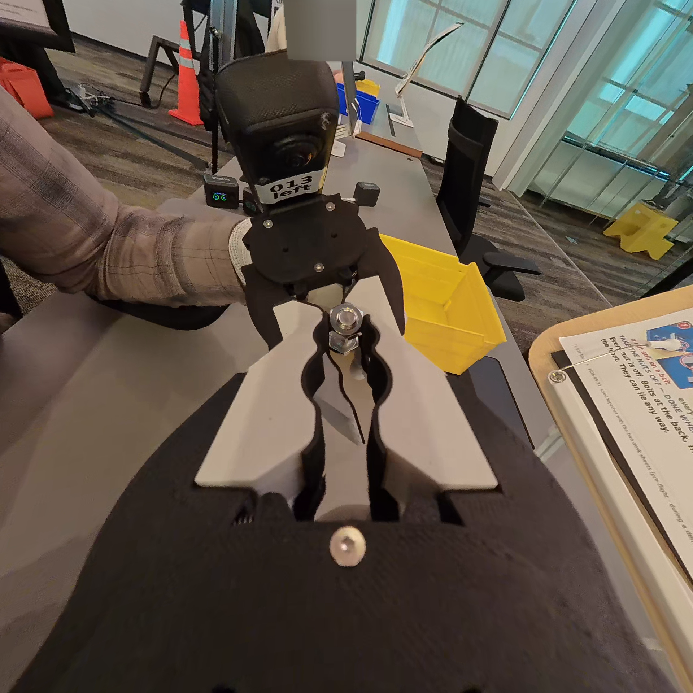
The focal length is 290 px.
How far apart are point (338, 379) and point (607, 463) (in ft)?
0.662

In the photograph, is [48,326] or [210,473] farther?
[48,326]

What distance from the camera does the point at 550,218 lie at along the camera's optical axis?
4.109 metres

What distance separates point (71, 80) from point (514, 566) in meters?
4.629

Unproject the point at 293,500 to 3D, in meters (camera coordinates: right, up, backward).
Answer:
(-0.053, -0.157, -0.296)

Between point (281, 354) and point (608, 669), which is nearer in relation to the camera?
point (608, 669)

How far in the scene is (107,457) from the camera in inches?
11.03

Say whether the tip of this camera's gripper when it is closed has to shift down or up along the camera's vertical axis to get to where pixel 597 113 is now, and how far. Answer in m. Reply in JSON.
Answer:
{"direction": "up", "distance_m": 3.054}

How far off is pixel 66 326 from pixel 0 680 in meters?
0.319

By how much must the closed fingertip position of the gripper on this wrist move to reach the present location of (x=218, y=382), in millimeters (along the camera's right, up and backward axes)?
(-161, -59, -211)

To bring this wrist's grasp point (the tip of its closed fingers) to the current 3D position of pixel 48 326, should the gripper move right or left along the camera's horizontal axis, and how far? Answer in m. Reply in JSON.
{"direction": "left", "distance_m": 0.360}

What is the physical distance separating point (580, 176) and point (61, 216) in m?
5.887

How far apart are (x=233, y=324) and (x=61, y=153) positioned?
240 mm

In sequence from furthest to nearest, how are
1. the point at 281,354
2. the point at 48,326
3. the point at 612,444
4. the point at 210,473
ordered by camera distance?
1. the point at 48,326
2. the point at 612,444
3. the point at 281,354
4. the point at 210,473

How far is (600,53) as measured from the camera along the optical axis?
11.242 feet

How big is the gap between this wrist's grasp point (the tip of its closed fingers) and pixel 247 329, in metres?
0.315

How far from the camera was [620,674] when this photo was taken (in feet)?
0.124

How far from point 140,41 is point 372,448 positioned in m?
5.813

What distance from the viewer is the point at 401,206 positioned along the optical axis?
3.482ft

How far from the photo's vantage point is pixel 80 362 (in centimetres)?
33.3

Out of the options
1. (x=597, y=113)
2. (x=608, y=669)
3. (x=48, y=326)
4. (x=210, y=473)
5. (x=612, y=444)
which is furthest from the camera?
(x=597, y=113)

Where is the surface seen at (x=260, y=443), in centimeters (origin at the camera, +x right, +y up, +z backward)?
(-2.1, -2.4, -7.2)

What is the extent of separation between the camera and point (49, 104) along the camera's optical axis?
7.809 feet

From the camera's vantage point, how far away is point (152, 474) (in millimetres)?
65

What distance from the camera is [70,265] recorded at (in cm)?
31.5

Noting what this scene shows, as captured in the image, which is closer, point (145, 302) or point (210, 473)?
point (210, 473)

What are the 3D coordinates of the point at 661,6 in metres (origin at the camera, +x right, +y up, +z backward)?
(3.443, 3.711, -3.175)
